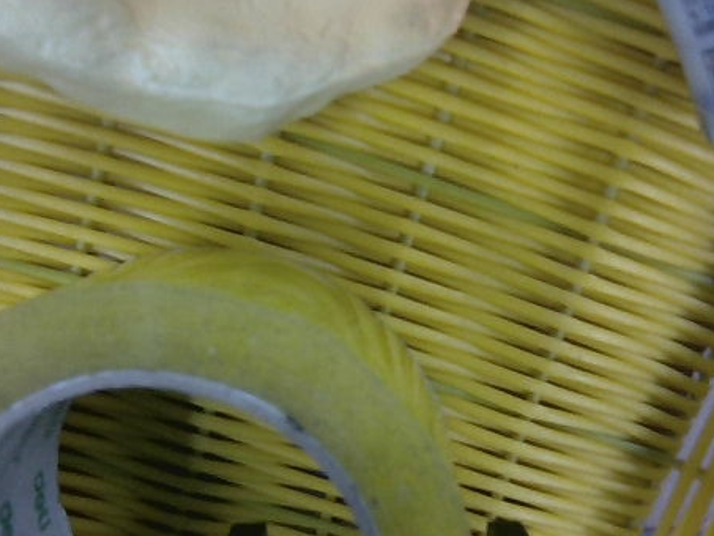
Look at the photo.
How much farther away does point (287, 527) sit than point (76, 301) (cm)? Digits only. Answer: 6.5
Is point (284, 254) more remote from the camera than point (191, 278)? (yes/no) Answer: yes
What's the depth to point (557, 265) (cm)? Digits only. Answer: 16.5
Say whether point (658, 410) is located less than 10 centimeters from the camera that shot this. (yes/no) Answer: no
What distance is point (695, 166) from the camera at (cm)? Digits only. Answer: 16.0
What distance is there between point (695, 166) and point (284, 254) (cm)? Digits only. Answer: 9.0
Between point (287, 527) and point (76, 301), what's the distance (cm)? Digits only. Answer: 9.3
